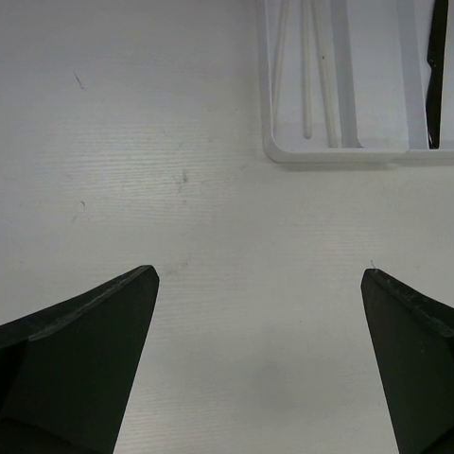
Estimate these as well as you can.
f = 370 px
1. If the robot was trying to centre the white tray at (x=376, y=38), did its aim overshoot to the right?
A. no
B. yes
A
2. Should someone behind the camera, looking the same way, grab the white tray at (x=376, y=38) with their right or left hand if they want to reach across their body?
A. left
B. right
A
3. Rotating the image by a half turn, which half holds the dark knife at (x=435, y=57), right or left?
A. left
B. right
A
